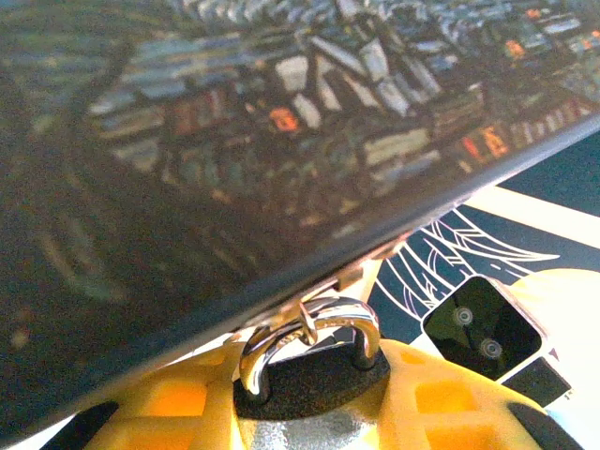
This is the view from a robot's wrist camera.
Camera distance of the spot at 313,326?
2.8 in

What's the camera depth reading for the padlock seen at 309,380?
2.9 in

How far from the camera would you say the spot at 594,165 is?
21.2 in

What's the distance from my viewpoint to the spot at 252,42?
2.4 in

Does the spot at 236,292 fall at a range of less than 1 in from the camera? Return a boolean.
false

